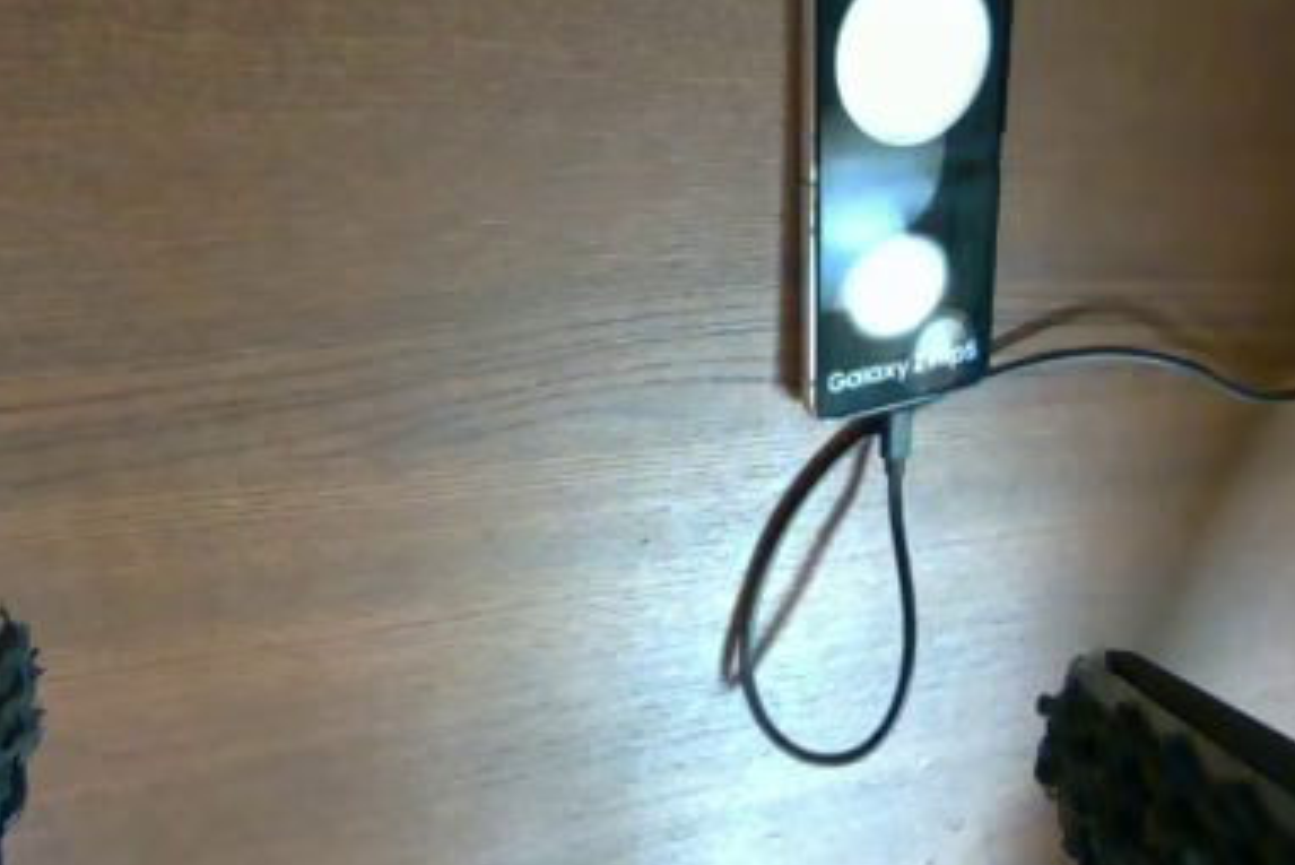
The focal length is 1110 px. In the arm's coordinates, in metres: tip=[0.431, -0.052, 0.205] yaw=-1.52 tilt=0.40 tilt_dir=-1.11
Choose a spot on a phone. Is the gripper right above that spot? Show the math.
Phone: at (906, 25)
Spot straight below the gripper: (265, 209)
Gap right in the image: about 0.188 m
Gap up in the image: about 0.046 m
Image right, in the arm's axes = (cos(yaw), sin(yaw)) = (cos(-1.52), sin(-1.52)) = (0.051, -0.999)
Image up, in the arm's axes = (-sin(yaw), cos(yaw)) = (0.999, 0.051)
Move = gap right * image right + gap up * image up = 0.188 * (0.051, -0.999) + 0.046 * (0.999, 0.051) = (0.056, -0.185) m
Target = tip + move = (0.431, -0.052) + (0.056, -0.185) = (0.487, -0.237) m
Distance to move = sqrt(0.056^2 + (-0.185)^2) = 0.193 m
Lined up (within 0.02 m)? 0.193 >= 0.02, so no
